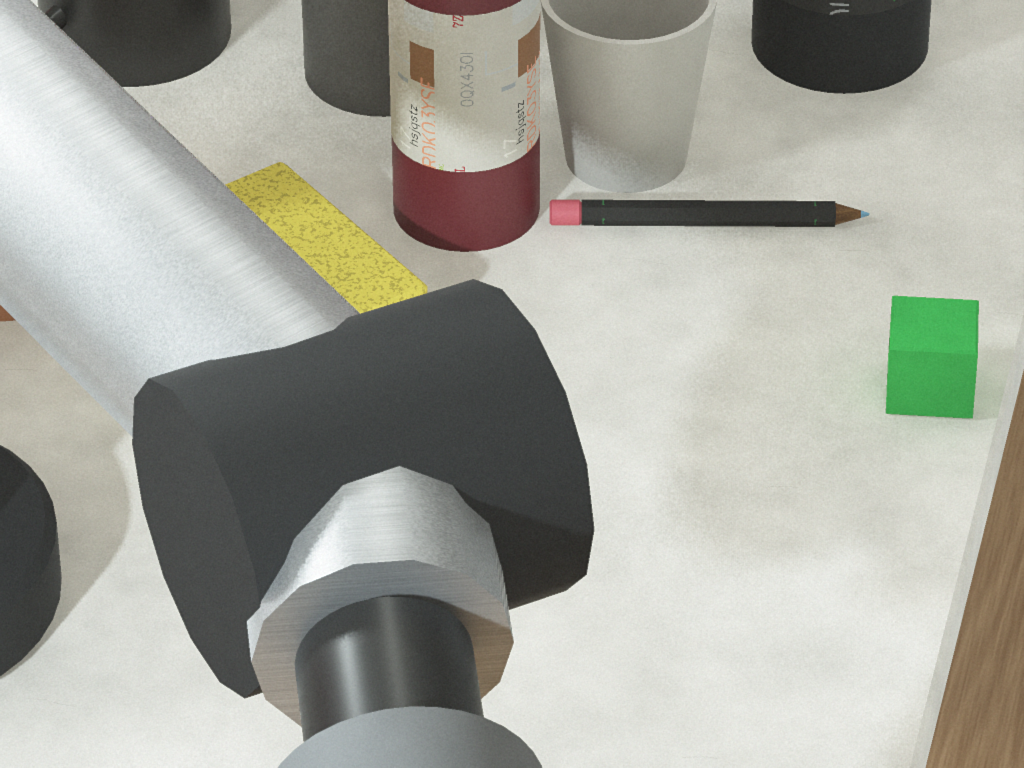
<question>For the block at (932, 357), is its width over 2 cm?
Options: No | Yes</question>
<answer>Yes</answer>
